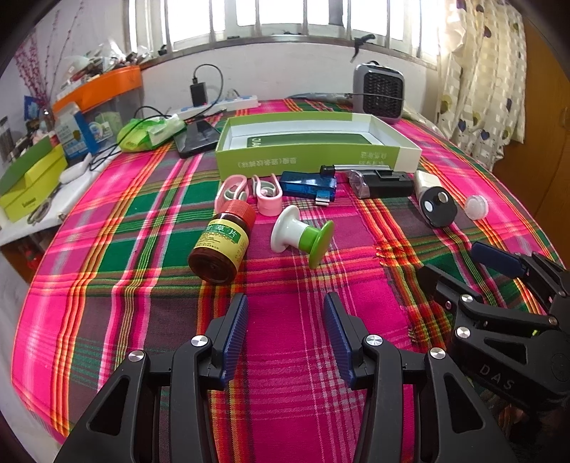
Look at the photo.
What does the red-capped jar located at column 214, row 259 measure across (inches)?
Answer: 1.1 inches.
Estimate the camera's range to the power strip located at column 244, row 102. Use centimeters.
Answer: 46.7 centimeters.
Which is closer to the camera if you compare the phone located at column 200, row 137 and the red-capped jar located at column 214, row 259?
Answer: The red-capped jar.
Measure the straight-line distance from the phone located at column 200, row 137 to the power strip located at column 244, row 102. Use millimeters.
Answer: 242 millimeters.
